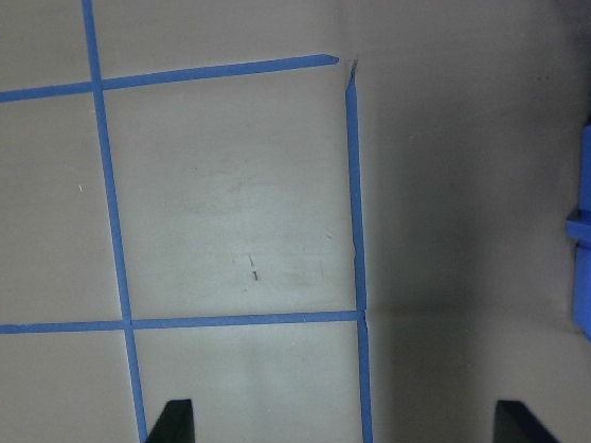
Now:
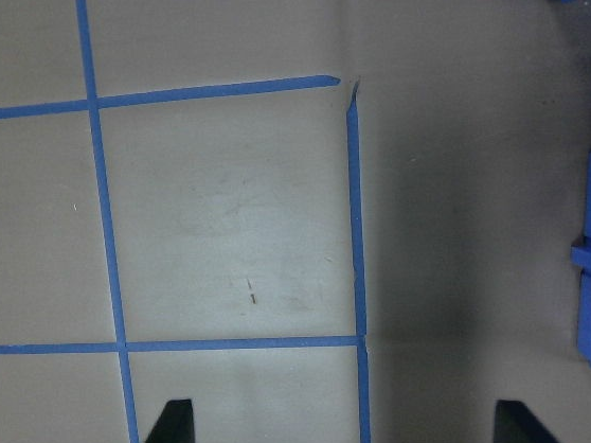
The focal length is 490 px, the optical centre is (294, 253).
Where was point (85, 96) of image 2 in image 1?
[89, 79]
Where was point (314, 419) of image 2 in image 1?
[315, 393]
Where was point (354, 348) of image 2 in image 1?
[354, 323]
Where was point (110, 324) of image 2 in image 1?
[116, 302]
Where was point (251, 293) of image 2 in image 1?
[253, 270]
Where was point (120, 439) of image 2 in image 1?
[126, 415]
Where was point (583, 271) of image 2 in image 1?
[577, 244]
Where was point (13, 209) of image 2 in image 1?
[20, 190]
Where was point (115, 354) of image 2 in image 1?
[121, 332]
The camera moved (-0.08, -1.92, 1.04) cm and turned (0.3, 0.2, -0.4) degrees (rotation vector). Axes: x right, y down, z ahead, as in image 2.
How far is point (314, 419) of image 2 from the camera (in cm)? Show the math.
Same point in image 1: (315, 393)
Lens distortion: small
Corrected for the turn = (315, 393) rotated by (-0.3, -0.2, 0.4) degrees = (312, 396)
Shift in y = 396 − 419 = -23 px
Pixels from centre = 396 − 253 = 143 px
Depth = (focal length × move down − pixels from centre × move ahead) ÷ shift = (490 × (-1.92) − 143 × 1.04) ÷ (-23) = (-940.8 − 148.72) ÷ (-23) = -1089.52 ÷ (-23) = 47.4 cm
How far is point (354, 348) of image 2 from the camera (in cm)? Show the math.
Same point in image 1: (354, 323)
Lens distortion: small
Corrected for the turn = (354, 323) rotated by (-0.3, -0.2, 0.4) degrees = (352, 326)
Shift in y = 326 − 348 = -22 px
Pixels from centre = 326 − 253 = 73 px
Depth = (focal length × move down − pixels from centre × move ahead) ÷ shift = (490 × (-1.92) − 73 × 1.04) ÷ (-22) = (-940.8 − 75.92) ÷ (-22) = -1016.72 ÷ (-22) = 46.2 cm
